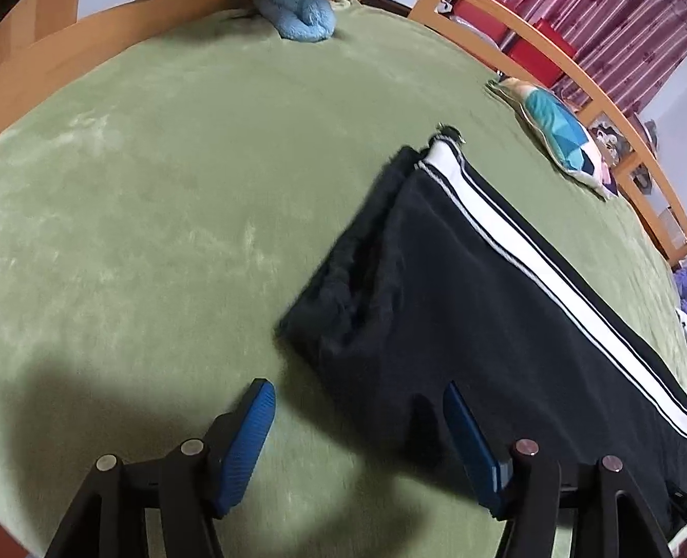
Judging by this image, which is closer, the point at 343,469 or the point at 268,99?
the point at 343,469

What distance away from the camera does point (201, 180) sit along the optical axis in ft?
0.53

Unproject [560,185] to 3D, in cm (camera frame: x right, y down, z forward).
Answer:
(39.7, -18.3, 46.6)

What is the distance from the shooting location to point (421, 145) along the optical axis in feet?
0.95

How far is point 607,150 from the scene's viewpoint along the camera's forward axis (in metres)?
1.27

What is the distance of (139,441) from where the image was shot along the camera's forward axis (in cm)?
8.5

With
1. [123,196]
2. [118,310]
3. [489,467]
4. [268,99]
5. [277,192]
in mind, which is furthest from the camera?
[268,99]

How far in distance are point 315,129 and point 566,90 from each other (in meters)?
2.55

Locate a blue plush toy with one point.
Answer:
[297, 3]

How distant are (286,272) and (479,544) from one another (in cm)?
17.0

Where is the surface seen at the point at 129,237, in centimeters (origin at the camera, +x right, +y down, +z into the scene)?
(-10.2, -2.2, 12.5)

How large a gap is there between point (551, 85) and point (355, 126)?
2223 millimetres

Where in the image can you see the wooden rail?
(543, 44)

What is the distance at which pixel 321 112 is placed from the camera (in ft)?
0.82

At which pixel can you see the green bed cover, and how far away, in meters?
(133, 214), 0.132 meters

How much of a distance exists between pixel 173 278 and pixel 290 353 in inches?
2.44

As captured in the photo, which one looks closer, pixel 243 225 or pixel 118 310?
pixel 118 310

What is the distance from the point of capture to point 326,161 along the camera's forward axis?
0.21 metres

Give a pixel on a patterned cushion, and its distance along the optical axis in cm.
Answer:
(559, 127), 50.2 cm

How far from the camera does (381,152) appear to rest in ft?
0.82

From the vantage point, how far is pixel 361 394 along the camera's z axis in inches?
4.88
